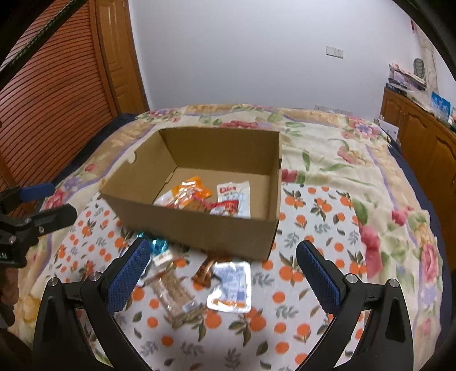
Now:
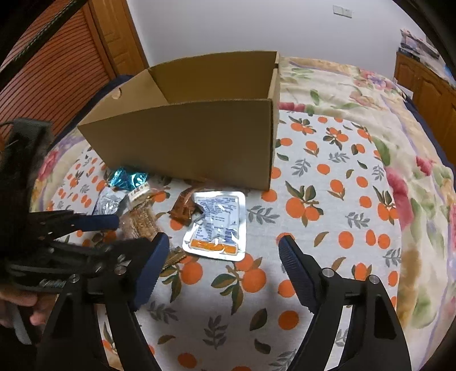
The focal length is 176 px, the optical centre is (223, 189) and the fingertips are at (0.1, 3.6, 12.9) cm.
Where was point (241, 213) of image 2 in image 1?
[247, 279]
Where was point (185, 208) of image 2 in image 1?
[206, 276]
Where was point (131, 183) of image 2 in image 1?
[153, 249]
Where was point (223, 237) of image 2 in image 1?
[236, 297]
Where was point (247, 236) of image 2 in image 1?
[252, 295]
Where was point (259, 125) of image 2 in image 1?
[265, 229]
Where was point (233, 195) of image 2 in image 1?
[241, 265]
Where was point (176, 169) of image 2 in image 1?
[193, 243]
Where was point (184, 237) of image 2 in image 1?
[207, 298]
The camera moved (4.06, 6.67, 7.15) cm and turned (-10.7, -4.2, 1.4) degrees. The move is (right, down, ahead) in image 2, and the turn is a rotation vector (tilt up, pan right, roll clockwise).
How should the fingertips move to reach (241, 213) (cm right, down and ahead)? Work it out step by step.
Match in image 1: (247, 279)
Lens distortion: too large to triangulate
Depth by eye ≈ 20.5 cm
Right of the camera = (x − centre x) × depth / focal length = (241 − 223) × 20.5 / 176 = 2.1 cm
Down from the camera = (y − centre y) × depth / focal length = (213 − 189) × 20.5 / 176 = 2.8 cm
From the fingertips = (right, down, depth) − fingertips = (2.1, 2.8, 20.5) − (0.1, 3.6, 12.9) = (2.0, -0.8, 7.6) cm
Would closing now pinch that exact spot? no
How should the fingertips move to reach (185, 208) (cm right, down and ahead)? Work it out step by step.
Match in image 1: (206, 276)
Lens distortion: small
Without the rotation = (206, 276) rotated by (10.7, 4.2, -1.4) degrees = (221, 238)
Shift in x = 221 − 185 = 36 px
Pixels from centre = 221 − 223 = -2 px
Depth = (focal length × move right − pixels from centre × move ahead) / shift = (176 × 4.06 − (-2) × 7.15) / 36 = (714.56 − (-14.3)) / 36 = 728.86 / 36 = 20.2 cm
Right of the camera = (x − centre x) × depth / focal length = (185 − 223) × 20.2 / 176 = -4.4 cm
Down from the camera = (y − centre y) × depth / focal length = (208 − 189) × 20.2 / 176 = 2.2 cm
From the fingertips = (right, down, depth) − fingertips = (-4.4, 2.2, 20.2) − (0.1, 3.6, 12.9) = (-4.5, -1.4, 7.3) cm
Would closing now pinch that exact spot? no
